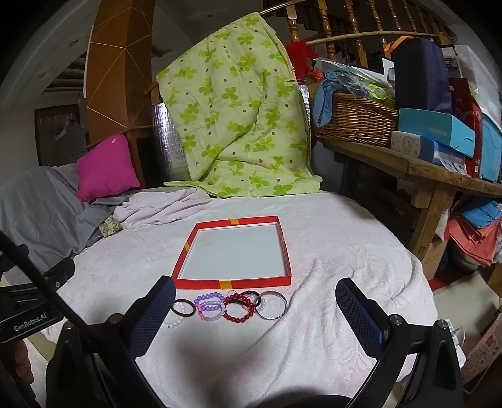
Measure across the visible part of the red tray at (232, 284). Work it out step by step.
Physical span ≈ 28.2 cm
Edge pixels: (179, 257), (287, 250)
Apparent span = √((287 - 179)² + (257 - 250)²) = 108 px
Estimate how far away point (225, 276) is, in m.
0.43
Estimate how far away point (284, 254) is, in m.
0.48
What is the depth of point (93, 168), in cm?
74.9
